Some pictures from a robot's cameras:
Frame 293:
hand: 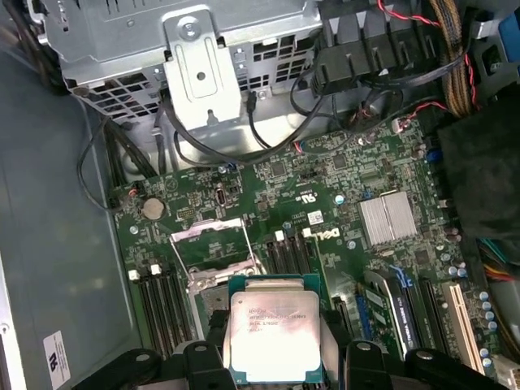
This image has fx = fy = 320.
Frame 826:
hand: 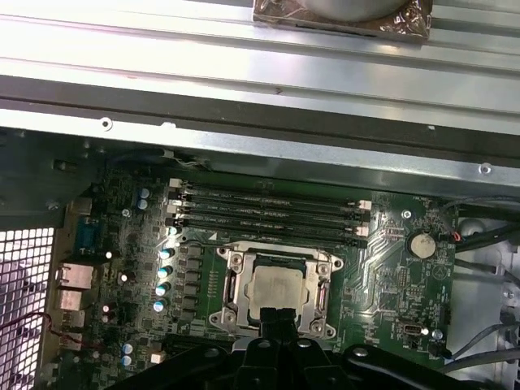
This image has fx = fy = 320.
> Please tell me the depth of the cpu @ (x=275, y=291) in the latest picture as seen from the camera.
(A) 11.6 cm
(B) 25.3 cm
B
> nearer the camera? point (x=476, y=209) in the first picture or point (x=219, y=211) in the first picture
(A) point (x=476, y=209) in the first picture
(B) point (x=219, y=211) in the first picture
A
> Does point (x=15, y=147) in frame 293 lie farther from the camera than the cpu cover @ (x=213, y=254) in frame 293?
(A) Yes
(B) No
B
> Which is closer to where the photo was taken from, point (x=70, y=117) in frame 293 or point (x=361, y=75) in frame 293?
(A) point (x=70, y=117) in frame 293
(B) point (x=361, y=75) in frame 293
B
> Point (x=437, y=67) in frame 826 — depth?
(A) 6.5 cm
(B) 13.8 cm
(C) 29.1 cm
C
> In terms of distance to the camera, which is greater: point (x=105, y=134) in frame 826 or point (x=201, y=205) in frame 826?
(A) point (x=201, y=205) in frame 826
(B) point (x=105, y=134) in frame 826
A
